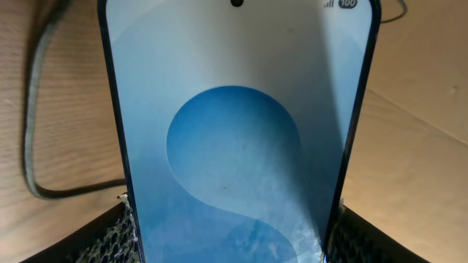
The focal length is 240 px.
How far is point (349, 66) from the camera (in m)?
0.069
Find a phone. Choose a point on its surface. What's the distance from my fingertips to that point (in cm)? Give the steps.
Where the fingertips would meet: at (233, 215), depth ~ 9.5 cm
Phone: at (238, 72), depth ~ 7.2 cm
Ahead = object depth - fingertip depth = 7.2 - 9.5 = -2.3 cm
Right of the fingertips ~ 0.2 cm
Down from the fingertips ~ -5.2 cm
Total distance = sqrt(ahead**2 + right**2 + down**2) = sqrt((-2.3)**2 + 0.2**2 + (-5.2)**2) = 5.7 cm
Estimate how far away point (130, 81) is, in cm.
7.3
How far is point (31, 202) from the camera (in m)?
0.172
